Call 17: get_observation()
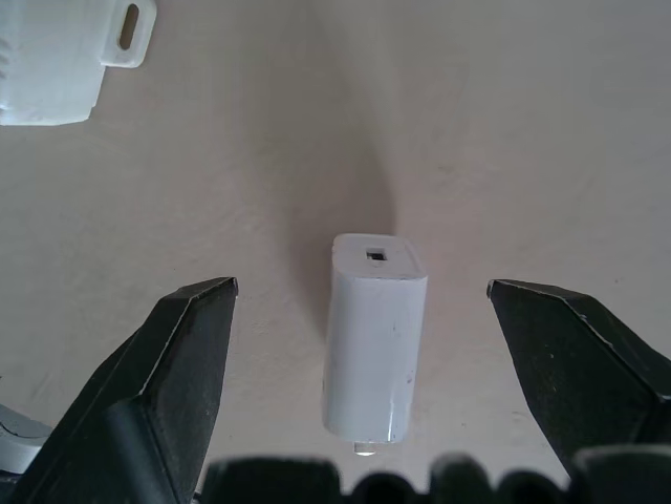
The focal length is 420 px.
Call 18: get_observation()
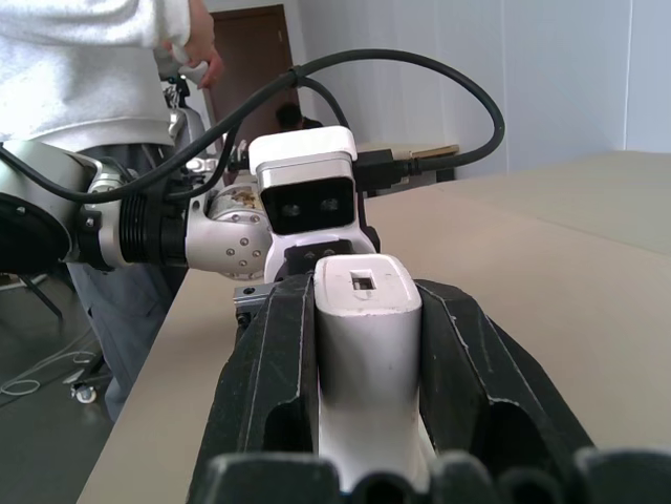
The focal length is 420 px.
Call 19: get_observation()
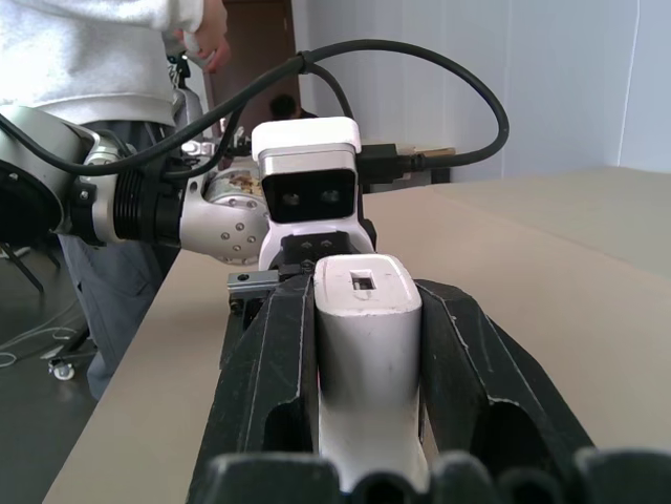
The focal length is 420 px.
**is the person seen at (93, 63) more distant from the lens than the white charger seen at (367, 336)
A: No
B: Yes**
B

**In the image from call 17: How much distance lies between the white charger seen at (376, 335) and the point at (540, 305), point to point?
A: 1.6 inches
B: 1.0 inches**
A

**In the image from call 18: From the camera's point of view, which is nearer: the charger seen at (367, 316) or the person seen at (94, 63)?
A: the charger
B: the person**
A

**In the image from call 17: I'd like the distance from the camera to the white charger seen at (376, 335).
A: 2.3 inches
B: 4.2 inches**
B

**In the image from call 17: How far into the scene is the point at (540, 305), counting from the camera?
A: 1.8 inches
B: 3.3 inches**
B

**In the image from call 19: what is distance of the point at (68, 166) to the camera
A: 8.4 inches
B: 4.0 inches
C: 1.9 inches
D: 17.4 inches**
A

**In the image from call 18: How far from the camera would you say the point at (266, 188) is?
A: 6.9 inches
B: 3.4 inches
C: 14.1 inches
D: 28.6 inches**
A

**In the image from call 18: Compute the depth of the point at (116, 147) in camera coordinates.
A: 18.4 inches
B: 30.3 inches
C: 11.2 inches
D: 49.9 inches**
B

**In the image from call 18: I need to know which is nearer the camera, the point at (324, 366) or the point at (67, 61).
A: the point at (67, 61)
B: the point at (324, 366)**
B

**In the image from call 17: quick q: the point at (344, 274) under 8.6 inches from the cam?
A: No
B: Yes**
B

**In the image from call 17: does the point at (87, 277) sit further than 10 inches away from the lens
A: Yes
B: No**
B

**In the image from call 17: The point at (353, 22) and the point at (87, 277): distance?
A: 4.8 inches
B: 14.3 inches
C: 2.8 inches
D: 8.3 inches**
A

